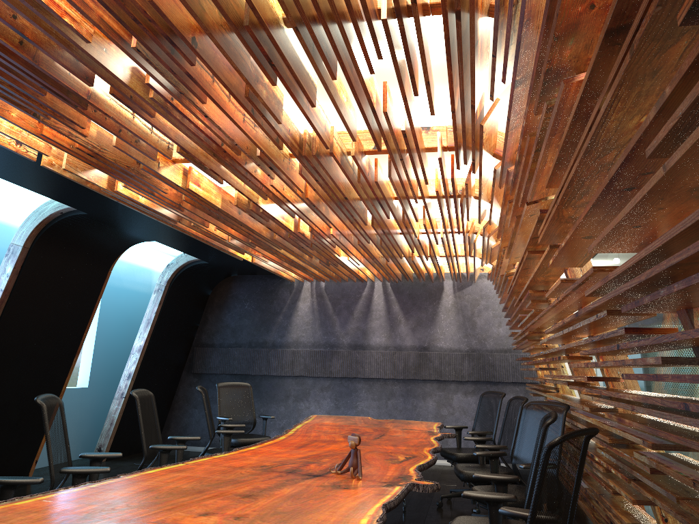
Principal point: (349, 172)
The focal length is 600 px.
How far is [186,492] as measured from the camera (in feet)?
10.1

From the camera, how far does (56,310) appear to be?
24.2 feet

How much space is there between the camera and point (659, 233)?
2.19m

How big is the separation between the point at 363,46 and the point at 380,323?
8.32 m

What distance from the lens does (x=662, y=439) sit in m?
2.67

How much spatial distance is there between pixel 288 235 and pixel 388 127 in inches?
143

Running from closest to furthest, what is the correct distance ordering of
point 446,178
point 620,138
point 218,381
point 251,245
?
point 620,138, point 446,178, point 251,245, point 218,381

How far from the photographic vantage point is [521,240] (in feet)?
16.4

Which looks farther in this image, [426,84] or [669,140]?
[426,84]

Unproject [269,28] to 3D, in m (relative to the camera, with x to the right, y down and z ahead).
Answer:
(-0.37, -0.66, 2.76)

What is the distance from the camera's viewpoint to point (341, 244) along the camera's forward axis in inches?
295

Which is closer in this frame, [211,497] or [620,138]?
[620,138]

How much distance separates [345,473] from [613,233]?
2.48 meters

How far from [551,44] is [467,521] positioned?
116 inches

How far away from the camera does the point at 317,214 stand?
19.8 feet

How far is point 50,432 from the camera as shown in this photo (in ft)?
12.6

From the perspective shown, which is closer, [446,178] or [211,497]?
[211,497]

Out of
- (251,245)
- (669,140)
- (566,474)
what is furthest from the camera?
(251,245)

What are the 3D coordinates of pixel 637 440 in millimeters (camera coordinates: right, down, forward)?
(1315, 1226, 2735)

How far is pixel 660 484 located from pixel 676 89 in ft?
7.23

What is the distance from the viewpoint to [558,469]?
242 cm

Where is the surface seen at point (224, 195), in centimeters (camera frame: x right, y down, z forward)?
(-125, 23, 600)

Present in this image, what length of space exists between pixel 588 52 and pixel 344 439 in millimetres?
4411
